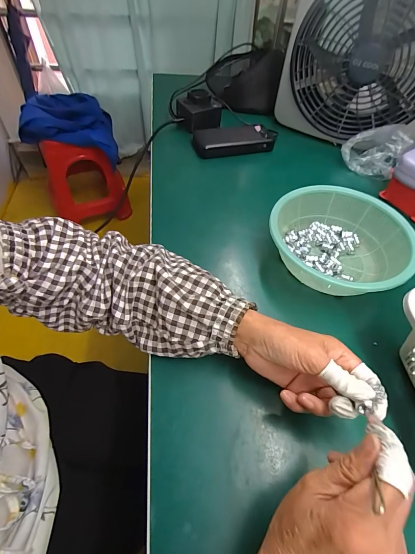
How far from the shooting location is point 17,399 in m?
0.405

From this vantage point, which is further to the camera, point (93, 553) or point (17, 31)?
point (17, 31)

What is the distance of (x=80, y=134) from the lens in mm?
1373

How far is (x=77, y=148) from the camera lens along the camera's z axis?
1379 mm

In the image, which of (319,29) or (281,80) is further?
(281,80)

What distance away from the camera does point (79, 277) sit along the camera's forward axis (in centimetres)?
31.9

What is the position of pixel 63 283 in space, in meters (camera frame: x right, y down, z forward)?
(-0.145, 0.007, 0.303)

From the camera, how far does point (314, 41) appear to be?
55.6 cm

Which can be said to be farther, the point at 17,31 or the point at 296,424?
the point at 17,31

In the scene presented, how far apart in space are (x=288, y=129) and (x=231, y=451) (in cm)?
67.4

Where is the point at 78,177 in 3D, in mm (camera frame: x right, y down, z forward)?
(-822, -633, 1911)

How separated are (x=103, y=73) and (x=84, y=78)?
10.2 cm

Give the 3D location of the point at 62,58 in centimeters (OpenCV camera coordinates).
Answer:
(-71.6, -108.0, 148.2)

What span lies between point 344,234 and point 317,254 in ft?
0.212

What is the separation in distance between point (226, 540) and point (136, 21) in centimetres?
195.0

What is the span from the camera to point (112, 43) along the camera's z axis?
58.86 inches

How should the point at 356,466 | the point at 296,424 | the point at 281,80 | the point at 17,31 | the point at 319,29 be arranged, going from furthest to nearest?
the point at 17,31 > the point at 281,80 > the point at 319,29 > the point at 296,424 > the point at 356,466

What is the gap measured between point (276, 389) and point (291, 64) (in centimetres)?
63.2

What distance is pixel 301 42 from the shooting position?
568 millimetres

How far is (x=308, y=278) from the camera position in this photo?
410mm

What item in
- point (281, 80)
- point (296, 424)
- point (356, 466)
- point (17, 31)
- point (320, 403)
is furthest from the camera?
point (17, 31)

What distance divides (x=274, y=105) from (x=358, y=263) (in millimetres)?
460

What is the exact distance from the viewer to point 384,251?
425mm
